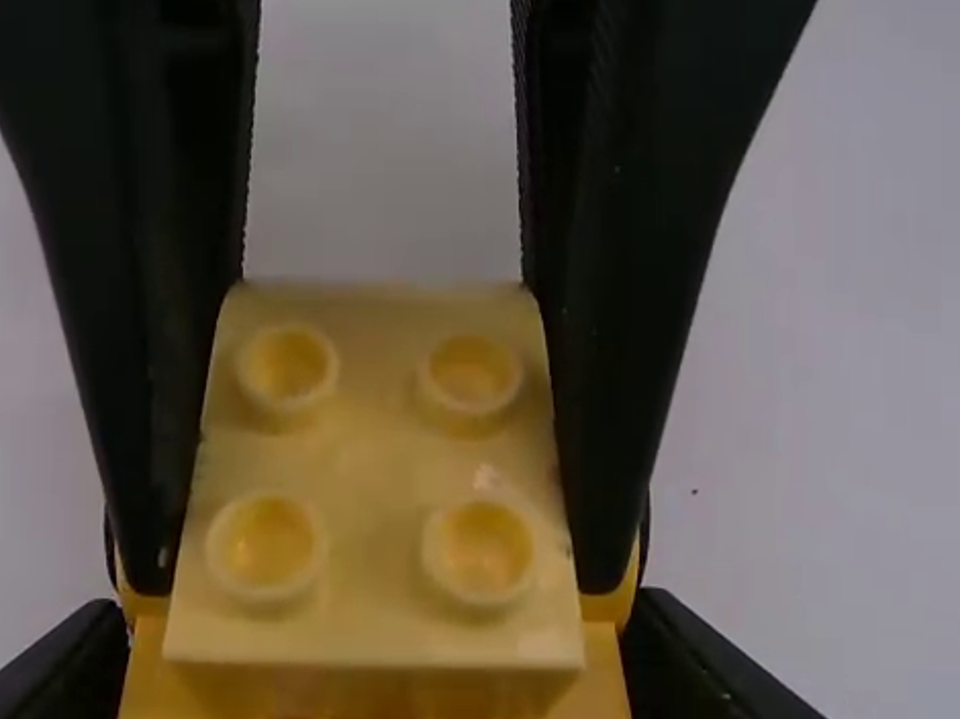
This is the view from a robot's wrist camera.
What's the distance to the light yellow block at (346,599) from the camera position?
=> around 3 in
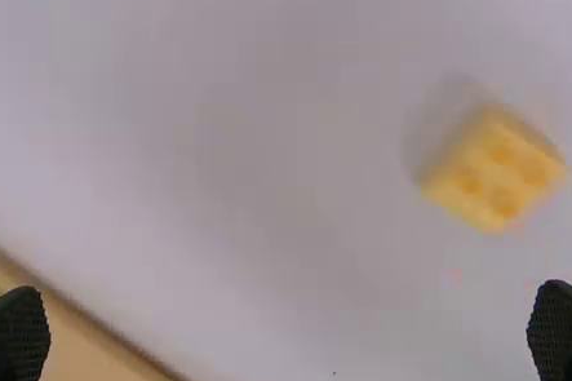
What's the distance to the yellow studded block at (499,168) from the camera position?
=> around 7 in
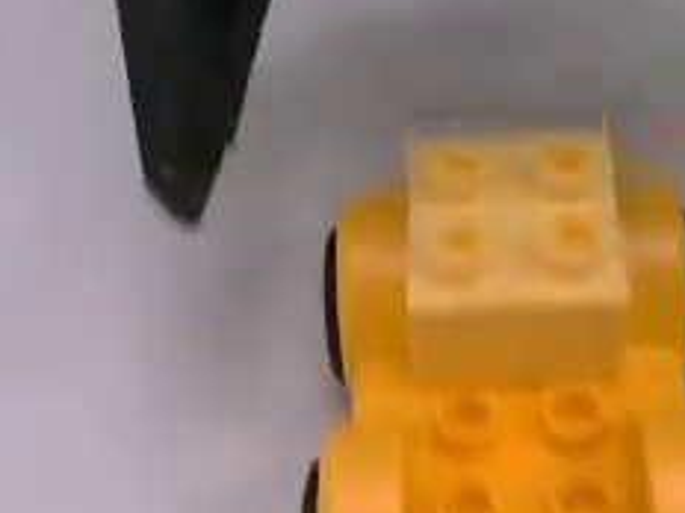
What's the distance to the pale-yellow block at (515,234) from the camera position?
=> around 7 in
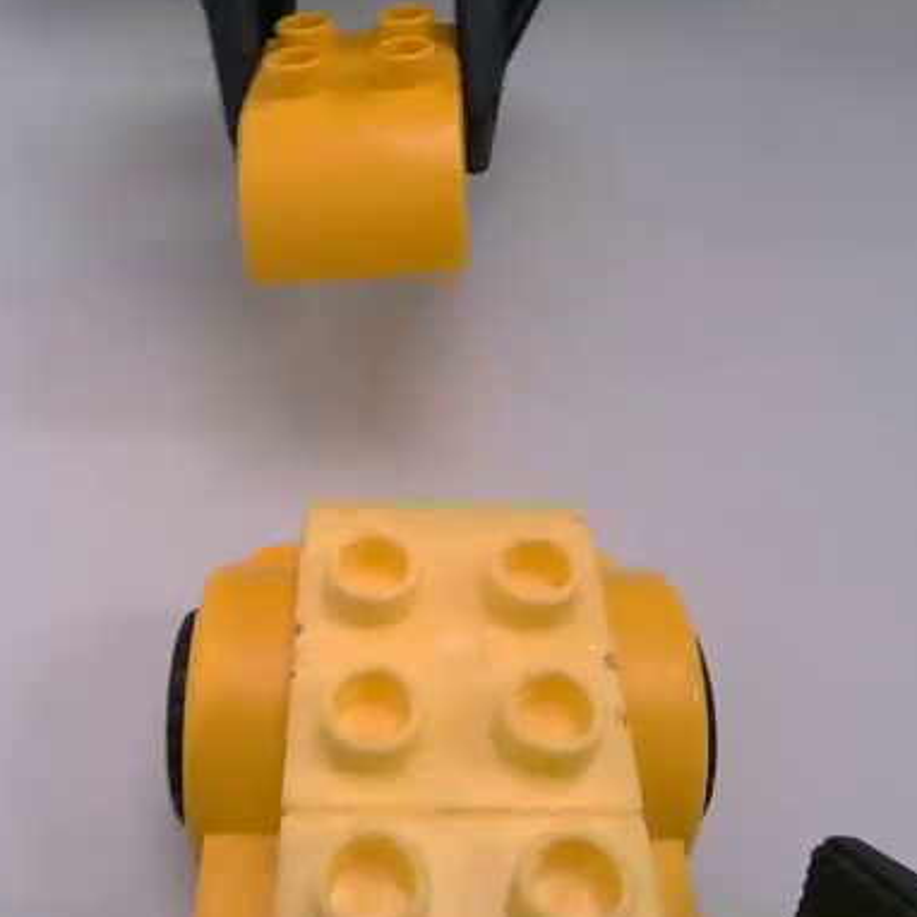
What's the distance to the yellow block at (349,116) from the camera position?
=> around 5 in
